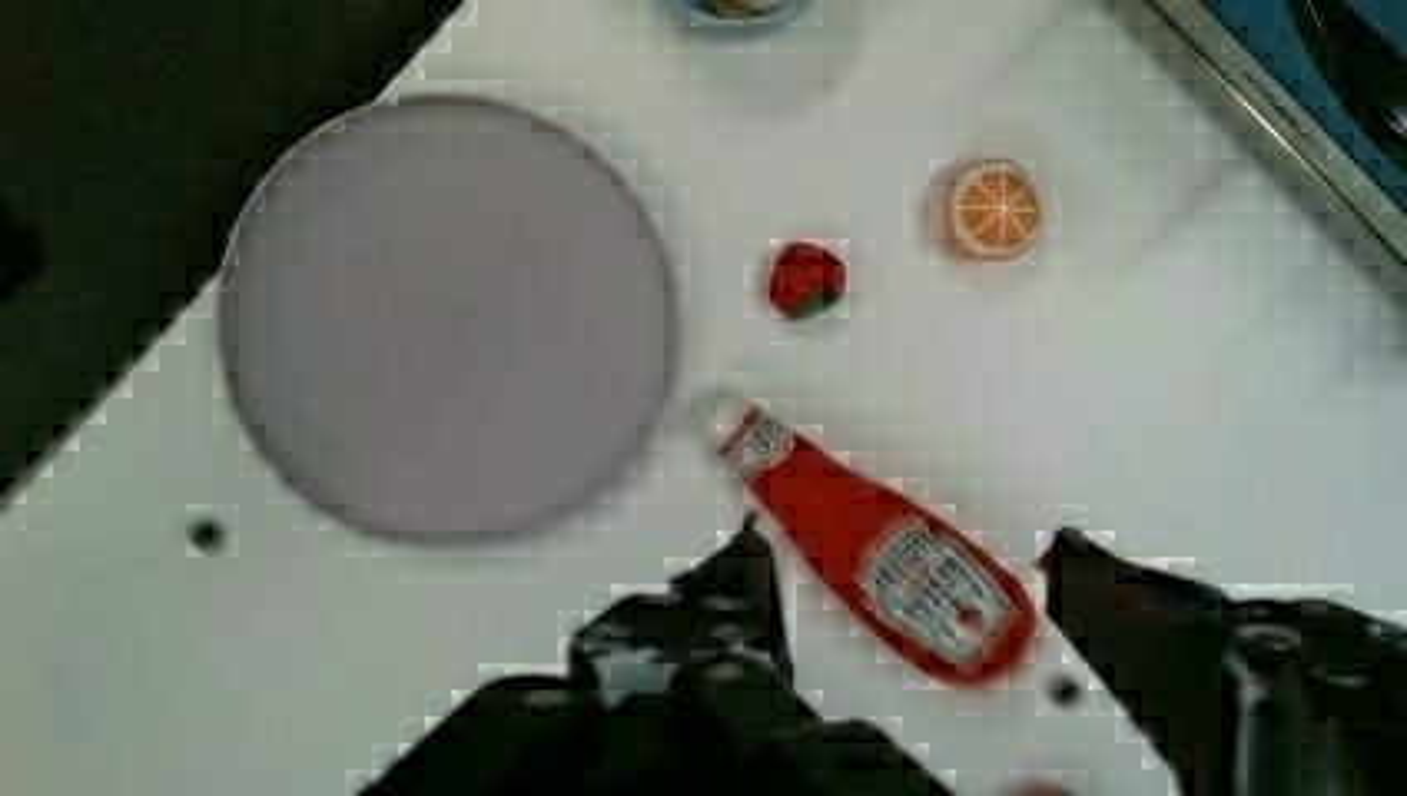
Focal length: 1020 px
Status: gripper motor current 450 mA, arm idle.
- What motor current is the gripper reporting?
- The gripper motor current is 450 mA.
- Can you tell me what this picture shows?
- A black gripper is over a white table holding a round greyish plate, a red ketchup bottle, a strawberry and an orange slice, with part of a bowl and a blue object with a metallic edge at the borders.
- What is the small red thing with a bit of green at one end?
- It looks like a strawberry, probably a toy one.
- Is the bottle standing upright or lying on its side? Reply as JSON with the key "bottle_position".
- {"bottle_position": "lying on its side"}
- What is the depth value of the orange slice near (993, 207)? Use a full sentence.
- The camera is separated from the orange slice near (993, 207) by 58.1 cm.
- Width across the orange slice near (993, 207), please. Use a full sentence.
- Side to side, the width of the orange slice near (993, 207) is about 5.1 cm.
